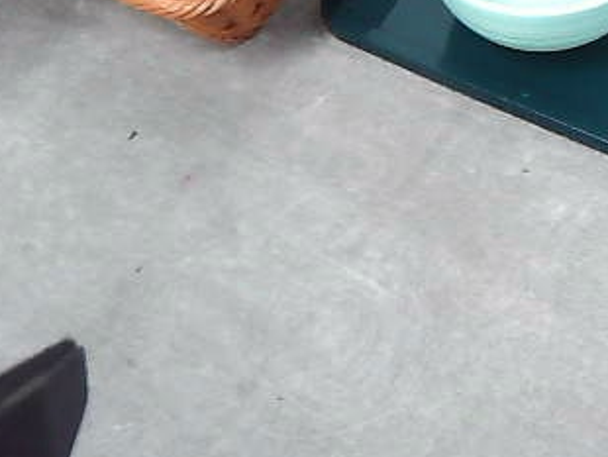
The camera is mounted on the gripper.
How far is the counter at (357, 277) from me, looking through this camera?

I'd estimate 38.2 cm.

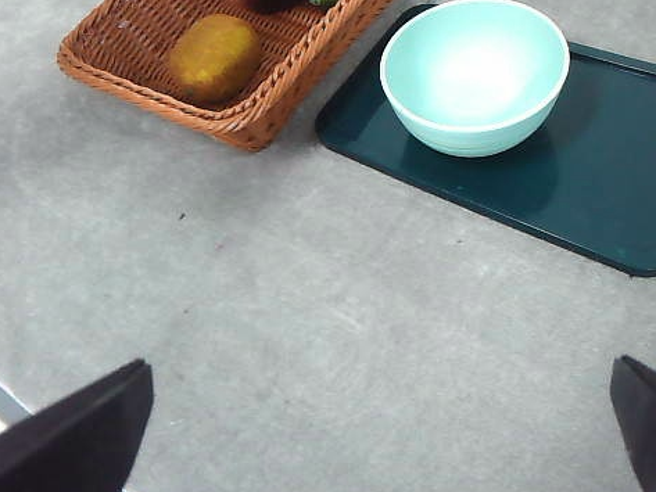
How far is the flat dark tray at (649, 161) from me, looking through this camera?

I'd estimate 38.6 cm.

